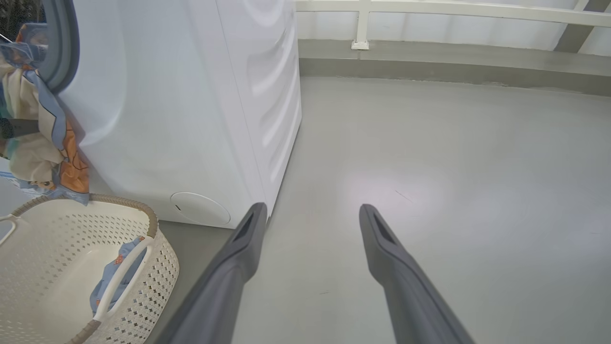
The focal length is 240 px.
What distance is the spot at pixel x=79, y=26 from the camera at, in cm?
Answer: Looks like 22 cm.
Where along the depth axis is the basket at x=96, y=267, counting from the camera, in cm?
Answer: I'd say 43 cm.
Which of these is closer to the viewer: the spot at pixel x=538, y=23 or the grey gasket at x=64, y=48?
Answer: The grey gasket at x=64, y=48.
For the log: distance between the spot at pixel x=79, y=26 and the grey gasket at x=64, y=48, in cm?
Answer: It's about 4 cm.
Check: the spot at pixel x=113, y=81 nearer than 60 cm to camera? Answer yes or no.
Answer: yes
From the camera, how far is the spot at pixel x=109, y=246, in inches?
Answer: I'd estimate 18 in.
